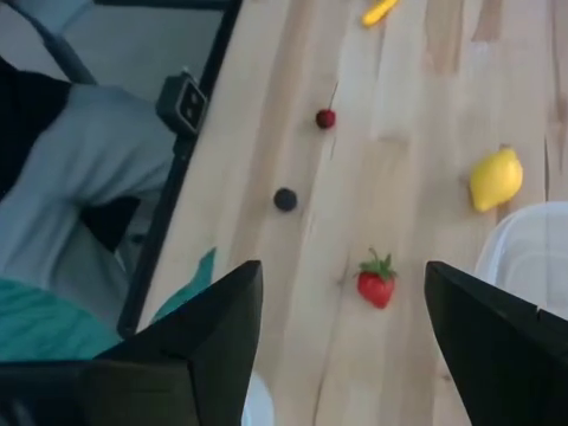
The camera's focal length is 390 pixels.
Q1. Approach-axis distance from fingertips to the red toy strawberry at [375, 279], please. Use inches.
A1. 7.5 in more.

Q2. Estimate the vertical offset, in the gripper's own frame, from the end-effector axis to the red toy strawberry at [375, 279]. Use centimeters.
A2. The up/down offset of the red toy strawberry at [375, 279] from the tool axis, in gripper coordinates, is 11.4 cm down.

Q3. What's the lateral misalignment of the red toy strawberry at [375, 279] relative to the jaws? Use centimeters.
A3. For the red toy strawberry at [375, 279]: 4.0 cm right.

